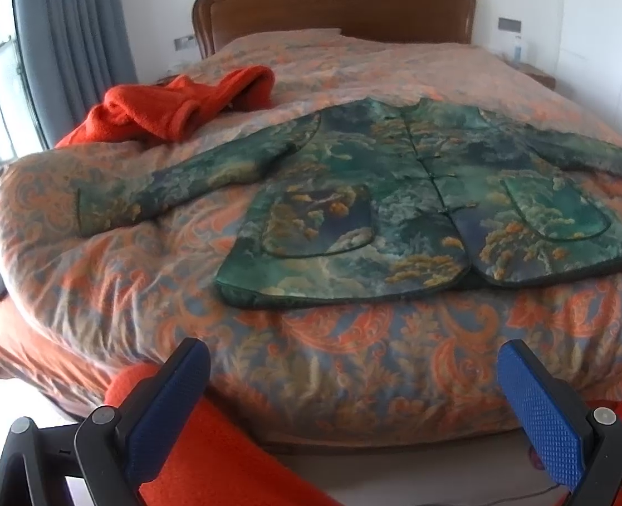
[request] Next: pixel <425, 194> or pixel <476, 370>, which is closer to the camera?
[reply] pixel <476, 370>
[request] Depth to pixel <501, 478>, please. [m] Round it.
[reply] about 0.54 m
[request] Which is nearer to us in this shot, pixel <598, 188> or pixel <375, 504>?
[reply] pixel <598, 188>
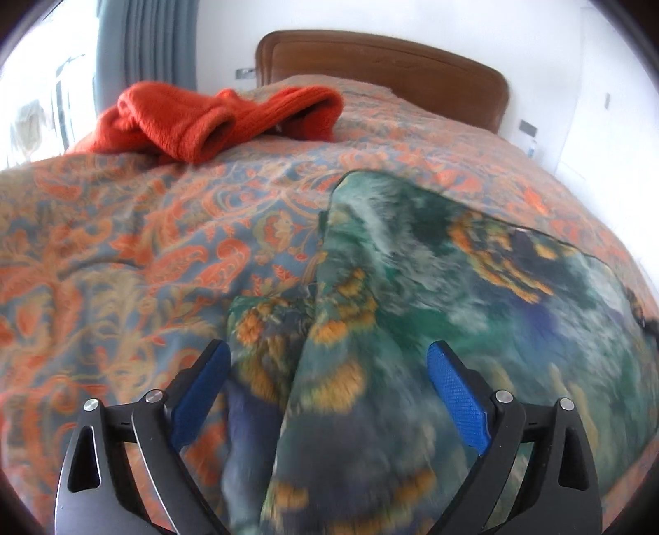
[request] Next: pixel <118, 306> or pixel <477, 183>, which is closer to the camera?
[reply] pixel <118, 306>
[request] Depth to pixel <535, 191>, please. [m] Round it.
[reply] about 0.40 m
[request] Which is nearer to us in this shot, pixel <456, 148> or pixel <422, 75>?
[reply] pixel <456, 148>
